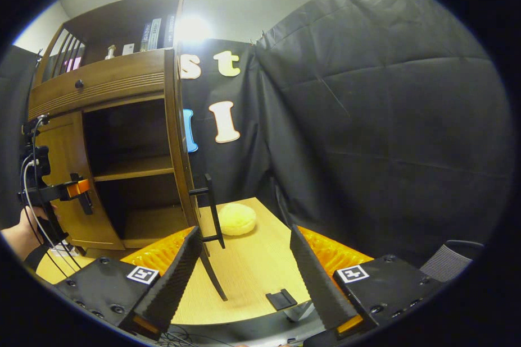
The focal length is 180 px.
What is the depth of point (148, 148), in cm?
73.8
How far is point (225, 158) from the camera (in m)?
1.249
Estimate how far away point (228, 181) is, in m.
1.264
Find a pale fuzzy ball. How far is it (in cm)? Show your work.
Pixel: (238, 217)
Endpoints: (219, 219), (256, 219)
Span in pixels = 256 - 219 = 37 px
Real span ≈ 14.3 cm
Distance from the camera = focal length · real span / span in pixels = 180 · 14.3 / 37 = 69.6 cm
